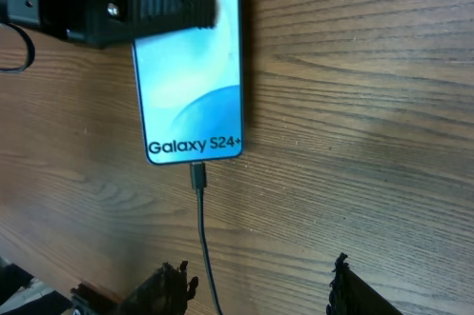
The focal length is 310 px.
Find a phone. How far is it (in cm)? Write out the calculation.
Position in the image: (189, 63)
Edges: (137, 83), (242, 81)
Size in the image = sqrt((242 - 137)^2 + (83 - 81)^2) = 105 px
True size: about 7.3 cm
Depth = focal length * true size / size in the image = 310 * 7.3 / 105 = 21.6 cm
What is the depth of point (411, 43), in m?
0.199
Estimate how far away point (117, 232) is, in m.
0.422
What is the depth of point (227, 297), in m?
0.348
